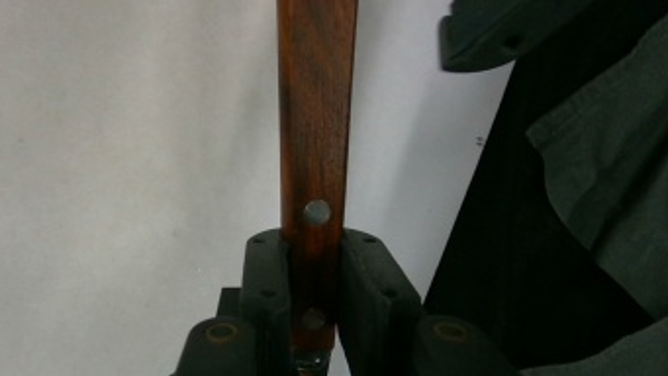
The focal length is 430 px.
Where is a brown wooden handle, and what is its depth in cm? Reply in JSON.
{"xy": [318, 22], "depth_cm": 7.1}
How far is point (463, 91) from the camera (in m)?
0.142
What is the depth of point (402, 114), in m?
0.142
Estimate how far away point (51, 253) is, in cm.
13.9
